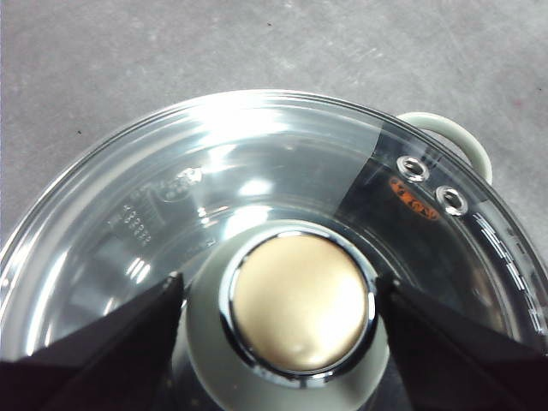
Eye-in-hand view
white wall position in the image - not in the image
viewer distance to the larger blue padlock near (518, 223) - larger blue padlock not visible
